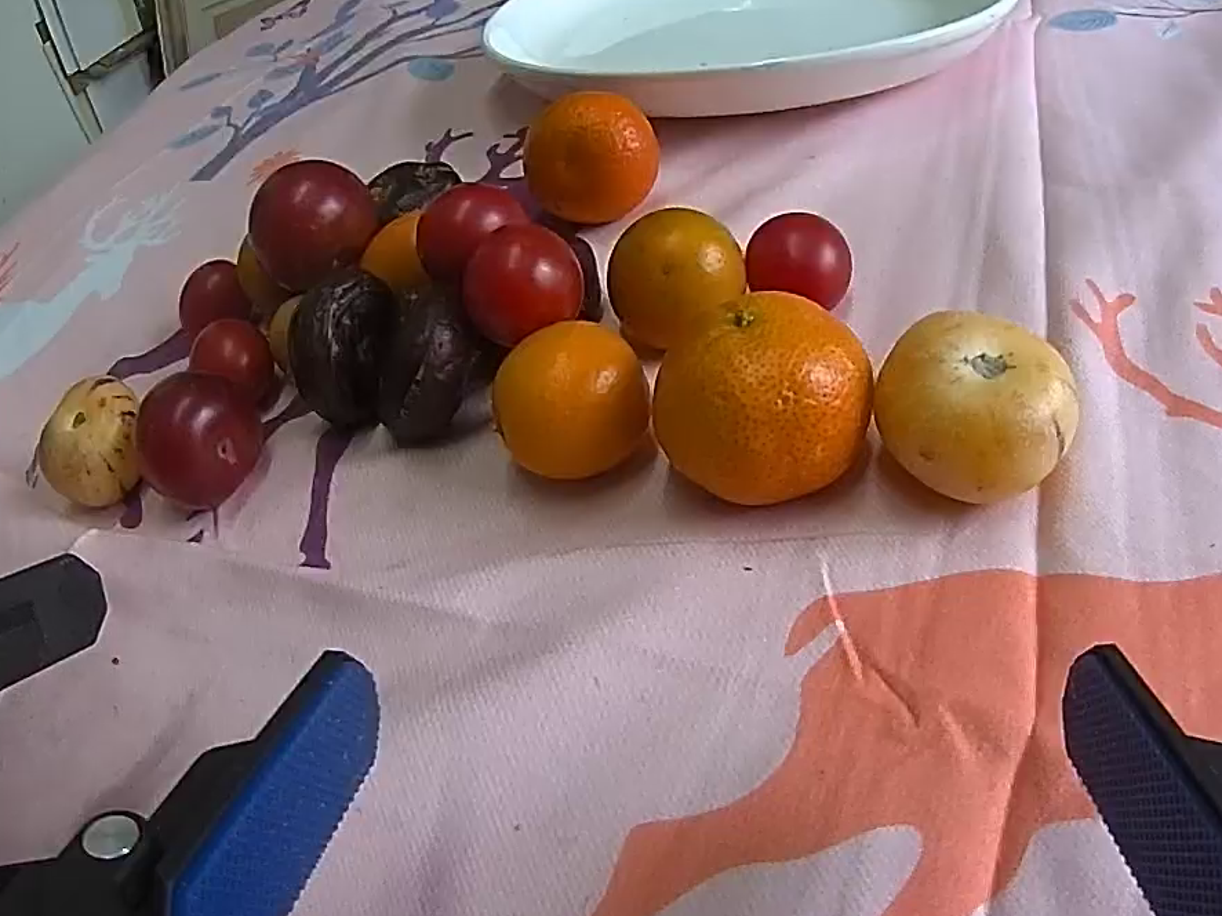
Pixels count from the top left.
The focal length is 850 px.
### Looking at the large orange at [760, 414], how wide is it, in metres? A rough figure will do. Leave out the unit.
0.05

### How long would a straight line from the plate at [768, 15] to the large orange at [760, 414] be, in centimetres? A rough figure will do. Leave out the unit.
32

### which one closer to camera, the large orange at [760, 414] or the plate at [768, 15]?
large orange

